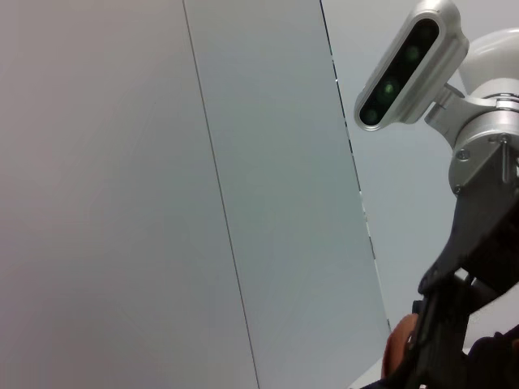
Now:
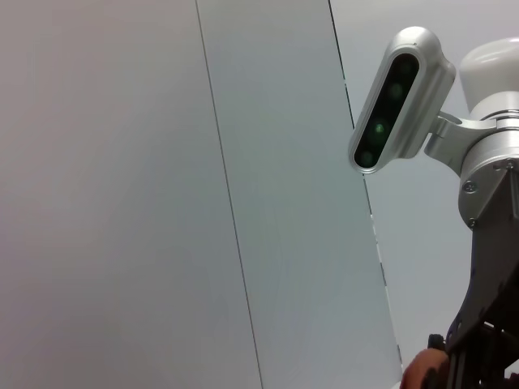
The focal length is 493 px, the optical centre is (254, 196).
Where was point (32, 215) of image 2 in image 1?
[17, 192]
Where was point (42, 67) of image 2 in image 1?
[21, 42]
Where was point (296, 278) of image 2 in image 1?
[285, 252]
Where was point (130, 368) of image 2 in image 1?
[122, 342]
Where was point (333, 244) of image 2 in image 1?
[322, 218]
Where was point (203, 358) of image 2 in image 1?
[193, 332]
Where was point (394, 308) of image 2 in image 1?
[382, 280]
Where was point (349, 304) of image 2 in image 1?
[337, 277]
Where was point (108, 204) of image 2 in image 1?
[93, 181]
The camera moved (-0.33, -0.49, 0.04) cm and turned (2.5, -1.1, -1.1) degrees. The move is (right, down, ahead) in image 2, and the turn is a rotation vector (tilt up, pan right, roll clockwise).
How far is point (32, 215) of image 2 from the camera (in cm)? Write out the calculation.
Same point in image 1: (17, 192)
Lens distortion: small
With the camera's turn undone = (17, 192) rotated by (-2.5, 1.1, 1.1) degrees = (28, 209)
Disparity in y = 209 - 215 = -6 px, too small to triangulate
Estimated depth ≈ 42.6 cm
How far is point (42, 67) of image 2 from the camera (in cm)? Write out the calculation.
Same point in image 1: (21, 42)
Lens distortion: small
With the camera's turn undone = (21, 42) rotated by (-2.5, 1.1, 1.1) degrees = (38, 62)
Disparity in y = 62 - 67 = -5 px, too small to triangulate
Estimated depth ≈ 45.9 cm
